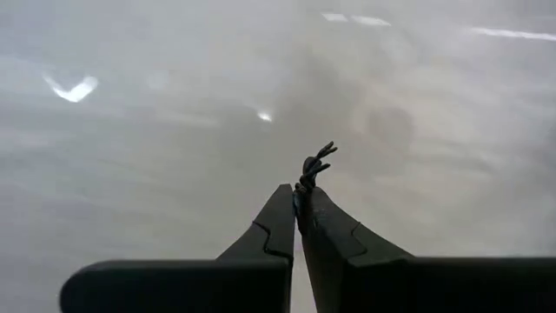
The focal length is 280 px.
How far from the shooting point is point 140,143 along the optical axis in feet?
0.521

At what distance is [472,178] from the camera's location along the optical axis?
0.147m

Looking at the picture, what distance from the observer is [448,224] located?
0.154 meters

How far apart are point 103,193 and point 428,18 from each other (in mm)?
198

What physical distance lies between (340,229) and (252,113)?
9.1cm

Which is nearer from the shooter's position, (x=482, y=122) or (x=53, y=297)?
(x=482, y=122)

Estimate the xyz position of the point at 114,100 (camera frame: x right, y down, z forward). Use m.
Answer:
(-0.089, -0.030, 0.154)

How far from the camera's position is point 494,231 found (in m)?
0.153

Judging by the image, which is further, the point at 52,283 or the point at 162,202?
the point at 52,283

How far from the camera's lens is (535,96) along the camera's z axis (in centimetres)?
13.5

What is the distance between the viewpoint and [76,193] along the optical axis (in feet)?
0.559

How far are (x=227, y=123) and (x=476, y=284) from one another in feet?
0.430

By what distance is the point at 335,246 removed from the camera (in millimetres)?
66

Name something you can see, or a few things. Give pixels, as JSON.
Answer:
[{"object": "small dark spider", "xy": [313, 168]}]

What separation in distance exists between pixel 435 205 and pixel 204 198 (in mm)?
128

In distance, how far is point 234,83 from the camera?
14.6cm

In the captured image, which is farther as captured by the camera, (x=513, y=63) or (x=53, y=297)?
(x=53, y=297)

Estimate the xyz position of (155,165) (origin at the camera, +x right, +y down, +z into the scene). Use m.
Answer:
(-0.069, 0.005, 0.161)
